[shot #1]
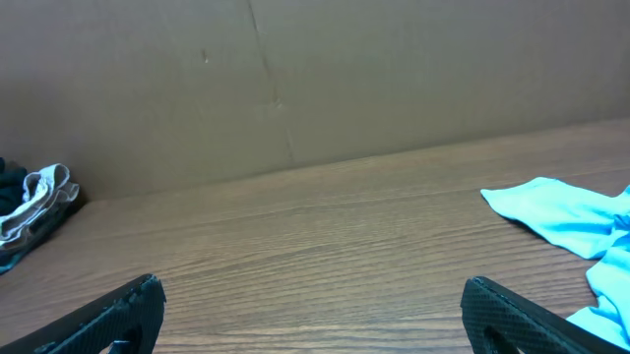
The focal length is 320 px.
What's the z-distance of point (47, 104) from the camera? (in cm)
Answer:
61.0 centimetres
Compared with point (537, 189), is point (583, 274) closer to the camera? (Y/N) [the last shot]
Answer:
Y
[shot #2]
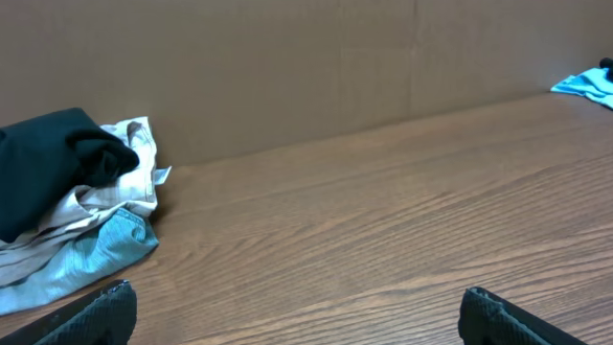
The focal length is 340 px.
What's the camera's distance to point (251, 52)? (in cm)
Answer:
53.6 centimetres
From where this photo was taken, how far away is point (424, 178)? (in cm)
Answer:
48.0 centimetres
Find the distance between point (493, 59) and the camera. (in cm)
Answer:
66.8 centimetres
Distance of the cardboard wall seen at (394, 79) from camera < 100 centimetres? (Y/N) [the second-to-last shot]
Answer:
Y
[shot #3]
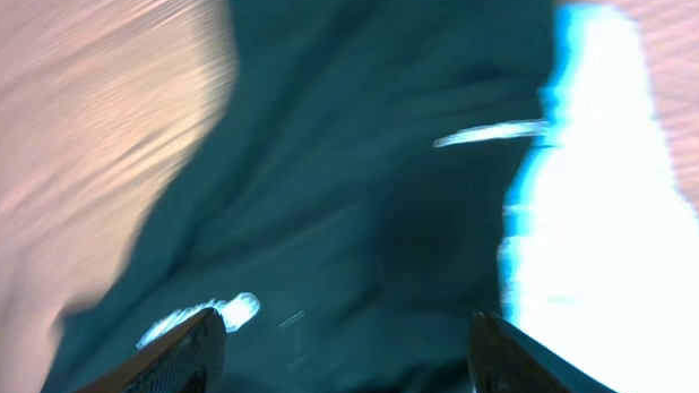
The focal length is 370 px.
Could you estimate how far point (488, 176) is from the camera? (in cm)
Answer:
27.4 centimetres
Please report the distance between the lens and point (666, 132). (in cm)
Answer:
25.1 centimetres
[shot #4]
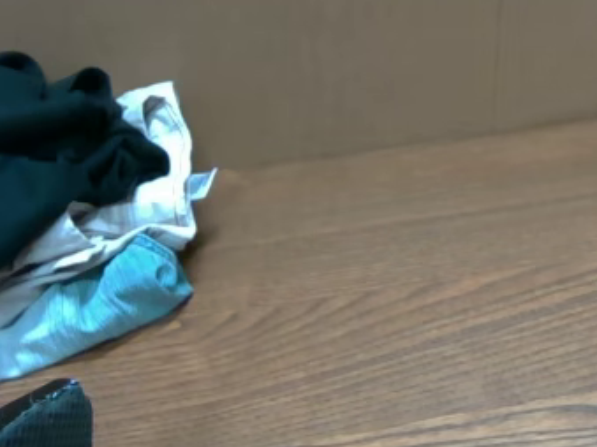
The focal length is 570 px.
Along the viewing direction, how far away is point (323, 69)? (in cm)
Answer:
56.9 centimetres
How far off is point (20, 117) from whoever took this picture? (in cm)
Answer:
37.0 centimetres
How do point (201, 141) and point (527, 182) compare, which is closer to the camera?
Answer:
point (527, 182)
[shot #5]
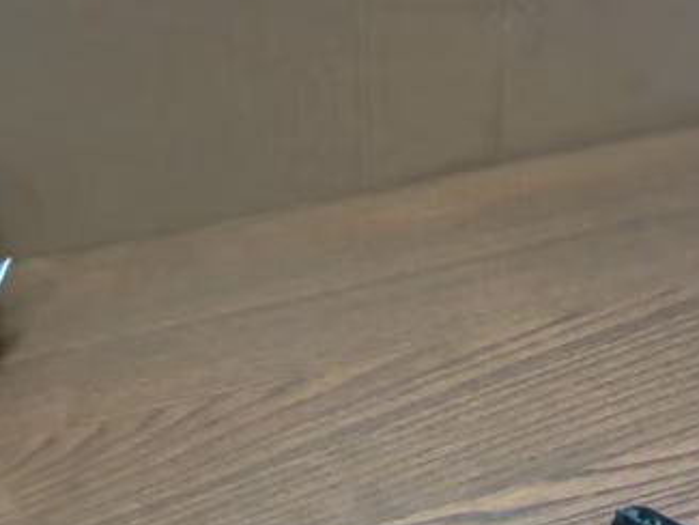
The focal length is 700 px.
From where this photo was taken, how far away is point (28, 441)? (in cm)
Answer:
36.9 centimetres
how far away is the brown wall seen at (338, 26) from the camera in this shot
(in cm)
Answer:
57.5 centimetres
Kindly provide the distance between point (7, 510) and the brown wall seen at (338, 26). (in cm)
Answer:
43.2 centimetres
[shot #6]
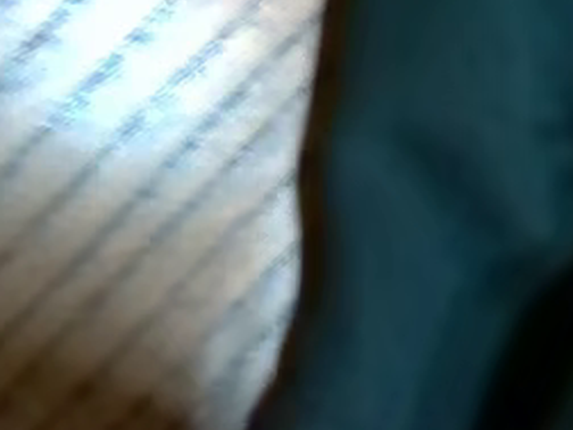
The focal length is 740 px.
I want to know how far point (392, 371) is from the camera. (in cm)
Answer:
11.2 centimetres
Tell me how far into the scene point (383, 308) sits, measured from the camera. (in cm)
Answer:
11.2 centimetres
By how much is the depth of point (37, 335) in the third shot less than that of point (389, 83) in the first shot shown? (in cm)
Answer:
20.7 centimetres
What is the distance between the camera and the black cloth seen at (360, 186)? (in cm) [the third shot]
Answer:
29.1 centimetres
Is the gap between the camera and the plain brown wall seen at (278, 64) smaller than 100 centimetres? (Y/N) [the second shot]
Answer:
Y
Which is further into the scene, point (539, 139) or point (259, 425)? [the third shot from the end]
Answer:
point (539, 139)
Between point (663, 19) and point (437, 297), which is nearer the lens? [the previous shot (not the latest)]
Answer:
point (437, 297)
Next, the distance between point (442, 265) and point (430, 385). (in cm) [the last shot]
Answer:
1.9 centimetres
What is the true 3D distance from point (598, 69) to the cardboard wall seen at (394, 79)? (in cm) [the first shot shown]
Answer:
34.7 centimetres
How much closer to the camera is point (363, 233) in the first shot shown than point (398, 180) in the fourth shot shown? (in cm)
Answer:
13.1 centimetres
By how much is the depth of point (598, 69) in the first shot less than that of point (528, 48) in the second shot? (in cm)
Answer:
13.9 centimetres
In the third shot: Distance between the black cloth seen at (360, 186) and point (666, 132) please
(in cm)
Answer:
21.5 centimetres
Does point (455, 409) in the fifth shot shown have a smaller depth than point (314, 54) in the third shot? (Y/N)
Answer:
N
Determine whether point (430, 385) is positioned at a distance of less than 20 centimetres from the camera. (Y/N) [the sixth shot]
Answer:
Y
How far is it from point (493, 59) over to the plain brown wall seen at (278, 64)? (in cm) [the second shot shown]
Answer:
42.7 centimetres
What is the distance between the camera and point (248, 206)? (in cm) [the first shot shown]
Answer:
55.3 centimetres
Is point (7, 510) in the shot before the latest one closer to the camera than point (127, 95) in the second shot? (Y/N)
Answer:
Y
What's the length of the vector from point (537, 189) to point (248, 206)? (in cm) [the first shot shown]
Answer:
42.6 centimetres
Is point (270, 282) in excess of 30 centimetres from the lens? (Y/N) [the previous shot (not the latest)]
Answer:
Y
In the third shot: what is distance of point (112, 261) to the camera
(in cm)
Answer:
33.6 centimetres
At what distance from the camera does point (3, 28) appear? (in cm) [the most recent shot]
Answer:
10.1 centimetres
